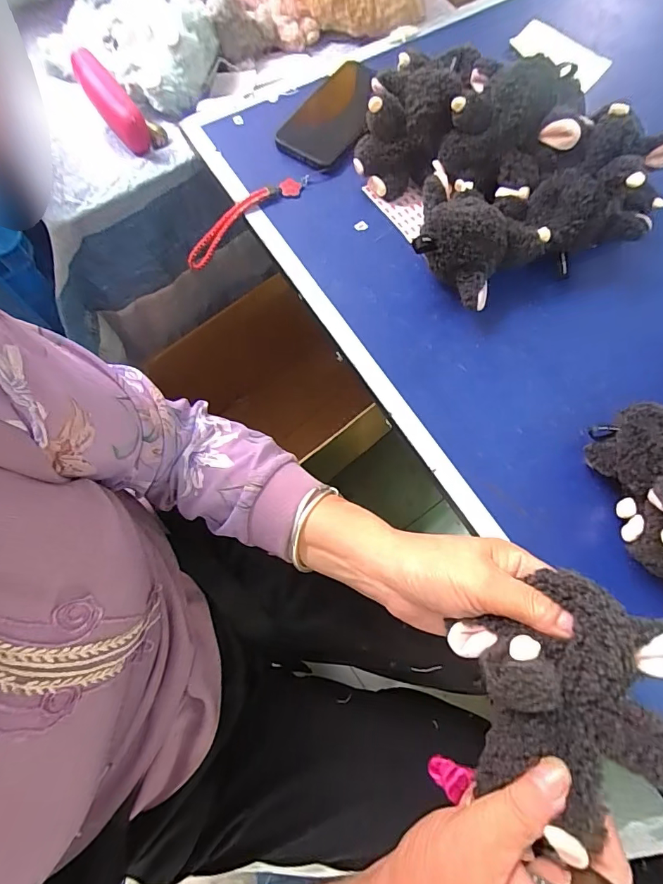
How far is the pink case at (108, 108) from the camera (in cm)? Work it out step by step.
Edges: (73, 51), (148, 153)
True span ≈ 14.9 cm
Span in pixels = √((148 − 73)² + (153 − 51)²) = 127 px
Focal length ≈ 440 px
Depth = focal length × true span / span in pixels = 440 × 14.9 / 127 = 51.6 cm
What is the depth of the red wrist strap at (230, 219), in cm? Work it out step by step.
Edges: (187, 266), (308, 176)
True span ≈ 16.8 cm
Span in pixels = √((308 − 187)² + (266 − 176)²) = 151 px
Depth = focal length × true span / span in pixels = 440 × 16.8 / 151 = 49.0 cm
